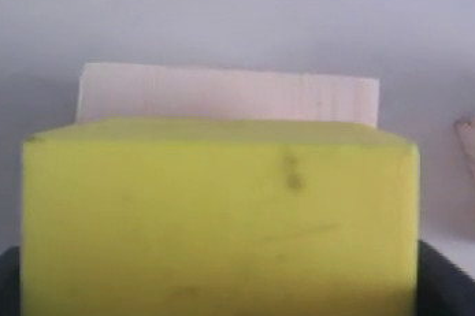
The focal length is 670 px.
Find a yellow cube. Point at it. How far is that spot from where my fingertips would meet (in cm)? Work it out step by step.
Where the fingertips would meet: at (215, 296), depth ≈ 12.0 cm
Yellow cube: at (219, 270), depth ≈ 9.2 cm
Ahead = object depth - fingertip depth = 9.2 - 12.0 = -2.8 cm
Right of the fingertips ≈ 0.0 cm
Down from the fingertips ≈ -1.1 cm
Distance = √(ahead² + right² + down²) = √((-2.8)² + 0.0² + (-1.1)²) = 3.0 cm
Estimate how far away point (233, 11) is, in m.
0.257
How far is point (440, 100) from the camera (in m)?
0.251
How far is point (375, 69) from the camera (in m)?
0.253
